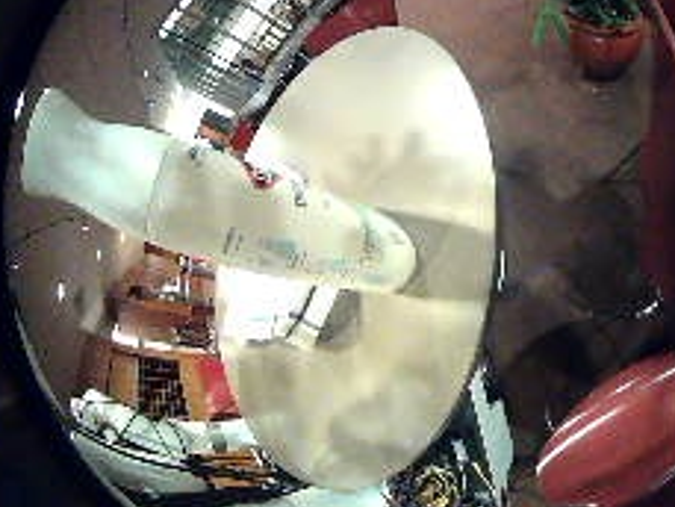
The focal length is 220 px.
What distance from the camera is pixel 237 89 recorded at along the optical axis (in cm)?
386.7

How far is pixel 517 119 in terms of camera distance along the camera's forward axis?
0.65 meters

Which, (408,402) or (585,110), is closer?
(408,402)

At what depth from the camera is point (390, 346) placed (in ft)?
0.54

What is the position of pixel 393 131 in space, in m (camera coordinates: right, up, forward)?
(0.049, 0.117, 0.189)

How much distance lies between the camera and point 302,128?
1.251 feet

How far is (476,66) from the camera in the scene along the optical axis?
2.664 feet

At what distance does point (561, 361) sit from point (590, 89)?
3.762 ft

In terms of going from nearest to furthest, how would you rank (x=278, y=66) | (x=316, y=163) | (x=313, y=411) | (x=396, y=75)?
1. (x=396, y=75)
2. (x=313, y=411)
3. (x=316, y=163)
4. (x=278, y=66)

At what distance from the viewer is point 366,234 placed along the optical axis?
125mm

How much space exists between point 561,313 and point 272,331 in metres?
0.86

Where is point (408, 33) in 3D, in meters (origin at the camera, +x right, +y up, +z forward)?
(0.070, 0.289, 0.197)

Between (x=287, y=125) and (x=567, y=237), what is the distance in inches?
37.20

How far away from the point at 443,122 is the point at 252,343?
1.491 feet

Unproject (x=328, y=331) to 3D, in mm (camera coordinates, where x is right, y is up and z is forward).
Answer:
(-11, -78, 228)

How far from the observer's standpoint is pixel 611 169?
0.34 meters

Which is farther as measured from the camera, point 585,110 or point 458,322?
point 585,110

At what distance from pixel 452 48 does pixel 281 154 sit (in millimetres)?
1497

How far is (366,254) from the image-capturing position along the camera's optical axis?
12.4 cm

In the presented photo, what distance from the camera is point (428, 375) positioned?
5.31 inches

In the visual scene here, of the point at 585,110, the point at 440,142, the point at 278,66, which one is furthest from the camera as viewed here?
the point at 278,66

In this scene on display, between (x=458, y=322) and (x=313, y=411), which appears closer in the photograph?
(x=458, y=322)

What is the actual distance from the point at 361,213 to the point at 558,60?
1.34 m
